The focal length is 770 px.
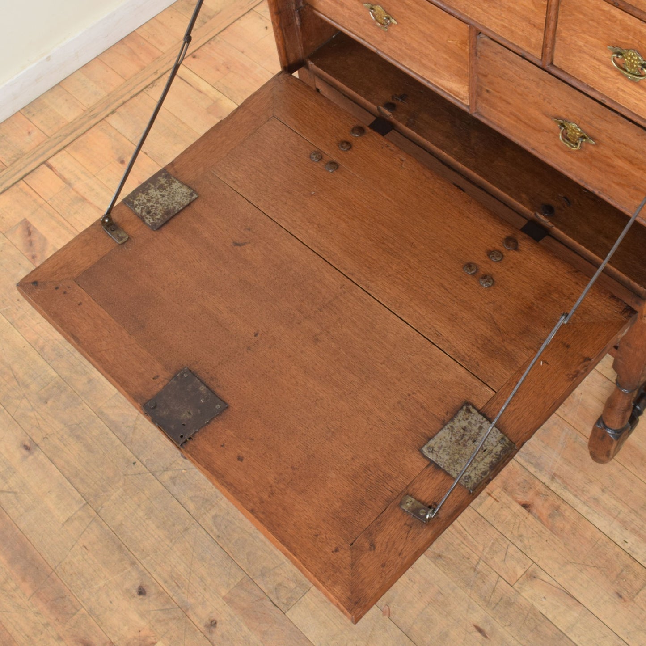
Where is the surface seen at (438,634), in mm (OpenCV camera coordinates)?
(274, 736, 1817)

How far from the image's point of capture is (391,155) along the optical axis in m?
1.51

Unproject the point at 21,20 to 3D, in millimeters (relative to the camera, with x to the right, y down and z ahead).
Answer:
(-1026, -1028, 2613)

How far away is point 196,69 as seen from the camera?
267cm

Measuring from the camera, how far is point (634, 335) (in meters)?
1.42

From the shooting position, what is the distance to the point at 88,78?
2.78 m

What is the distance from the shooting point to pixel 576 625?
1.78 metres

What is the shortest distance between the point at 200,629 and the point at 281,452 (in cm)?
86

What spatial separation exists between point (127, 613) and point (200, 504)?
314mm

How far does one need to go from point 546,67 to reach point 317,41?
0.68 m

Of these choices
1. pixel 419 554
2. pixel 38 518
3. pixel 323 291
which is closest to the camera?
pixel 419 554

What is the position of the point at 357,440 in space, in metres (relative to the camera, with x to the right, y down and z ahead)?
(0.06, 0.19, 1.26)

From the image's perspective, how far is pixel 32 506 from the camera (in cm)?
207

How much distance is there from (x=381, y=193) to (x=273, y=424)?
0.50 metres

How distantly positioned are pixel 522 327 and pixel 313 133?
584mm

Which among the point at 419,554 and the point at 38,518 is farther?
the point at 38,518

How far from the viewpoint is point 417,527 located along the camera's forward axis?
118 centimetres

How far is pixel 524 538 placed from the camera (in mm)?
1884

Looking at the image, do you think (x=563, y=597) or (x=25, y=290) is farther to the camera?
(x=563, y=597)

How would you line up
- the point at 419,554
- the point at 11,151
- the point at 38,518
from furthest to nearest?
the point at 11,151, the point at 38,518, the point at 419,554

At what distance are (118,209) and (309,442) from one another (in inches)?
24.9

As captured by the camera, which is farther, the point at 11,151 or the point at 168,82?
the point at 11,151

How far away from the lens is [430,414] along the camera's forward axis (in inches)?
50.0
